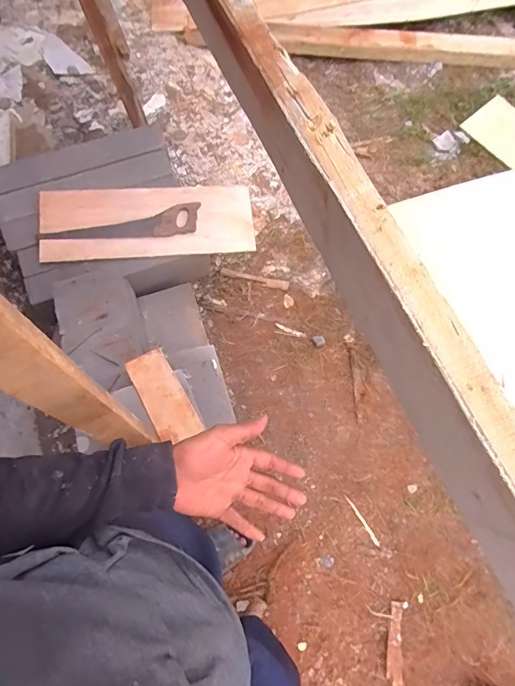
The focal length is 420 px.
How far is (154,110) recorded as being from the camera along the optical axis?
1.71 m

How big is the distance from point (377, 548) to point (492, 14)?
2.28 m

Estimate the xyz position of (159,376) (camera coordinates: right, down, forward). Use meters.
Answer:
(-0.241, 0.083, 1.043)

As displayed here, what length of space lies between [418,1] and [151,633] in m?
2.35

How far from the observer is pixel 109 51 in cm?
135.7

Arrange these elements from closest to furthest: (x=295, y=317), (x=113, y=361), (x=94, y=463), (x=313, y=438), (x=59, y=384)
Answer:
(x=94, y=463) → (x=59, y=384) → (x=113, y=361) → (x=313, y=438) → (x=295, y=317)

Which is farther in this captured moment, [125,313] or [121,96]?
[121,96]

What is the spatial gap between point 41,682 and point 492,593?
1345 mm

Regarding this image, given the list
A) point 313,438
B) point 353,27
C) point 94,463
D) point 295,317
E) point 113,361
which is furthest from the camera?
point 353,27

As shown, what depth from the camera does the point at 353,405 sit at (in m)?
1.38

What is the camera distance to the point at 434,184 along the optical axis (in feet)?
5.65

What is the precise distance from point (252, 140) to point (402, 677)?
1859 millimetres

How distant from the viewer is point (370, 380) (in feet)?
4.65

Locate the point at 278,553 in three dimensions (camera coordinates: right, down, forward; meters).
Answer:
(0.060, 0.612, 1.235)

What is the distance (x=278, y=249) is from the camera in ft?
5.34

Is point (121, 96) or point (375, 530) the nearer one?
point (375, 530)

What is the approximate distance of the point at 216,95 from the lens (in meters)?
1.81

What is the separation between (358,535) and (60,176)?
1.48 metres

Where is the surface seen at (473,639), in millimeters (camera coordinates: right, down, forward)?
(585, 805, 1152)

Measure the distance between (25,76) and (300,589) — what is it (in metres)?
2.08

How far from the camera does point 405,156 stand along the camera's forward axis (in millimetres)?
1744

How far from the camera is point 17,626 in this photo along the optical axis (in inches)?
10.14

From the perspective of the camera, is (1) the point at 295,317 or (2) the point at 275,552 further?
(1) the point at 295,317
